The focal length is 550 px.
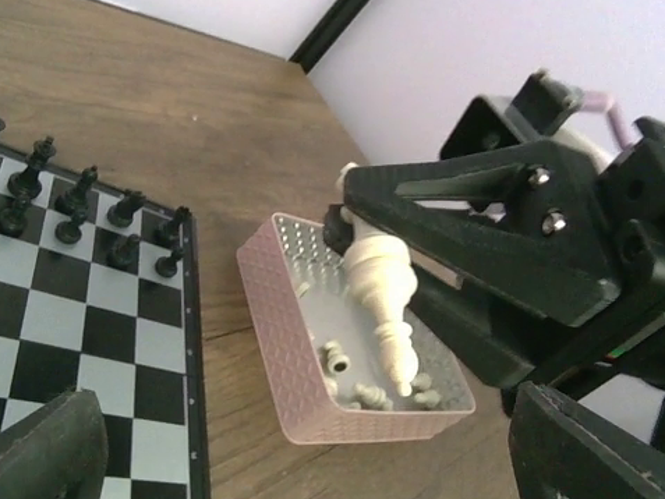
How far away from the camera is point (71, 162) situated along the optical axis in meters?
0.39

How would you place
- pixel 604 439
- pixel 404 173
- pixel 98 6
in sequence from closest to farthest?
pixel 604 439
pixel 404 173
pixel 98 6

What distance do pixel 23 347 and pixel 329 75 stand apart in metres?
0.71

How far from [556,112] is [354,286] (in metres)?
0.13

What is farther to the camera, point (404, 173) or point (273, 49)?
point (273, 49)

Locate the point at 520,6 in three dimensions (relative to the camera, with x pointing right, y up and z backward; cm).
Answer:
(24.5, 31.6, -70.4)

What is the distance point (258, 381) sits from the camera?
1.270ft

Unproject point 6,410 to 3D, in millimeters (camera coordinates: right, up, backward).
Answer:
(-151, -75, -247)

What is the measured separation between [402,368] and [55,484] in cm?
8.8

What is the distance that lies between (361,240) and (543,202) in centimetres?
6.0

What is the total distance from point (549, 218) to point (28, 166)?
0.958ft

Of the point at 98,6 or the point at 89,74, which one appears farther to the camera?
the point at 98,6

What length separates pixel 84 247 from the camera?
1.095ft

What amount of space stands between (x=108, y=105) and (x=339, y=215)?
0.37 metres

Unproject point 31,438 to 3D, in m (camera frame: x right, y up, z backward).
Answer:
(-0.041, -0.026, -0.073)

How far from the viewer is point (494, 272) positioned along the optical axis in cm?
16.2

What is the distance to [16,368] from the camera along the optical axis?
262 mm

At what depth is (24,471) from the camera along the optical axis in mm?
70

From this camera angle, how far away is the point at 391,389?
1.560 feet

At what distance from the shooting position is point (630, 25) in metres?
0.64

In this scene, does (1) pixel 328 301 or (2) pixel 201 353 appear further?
(1) pixel 328 301

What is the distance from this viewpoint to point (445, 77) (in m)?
0.77

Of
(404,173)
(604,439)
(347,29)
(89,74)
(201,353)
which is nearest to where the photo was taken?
(604,439)
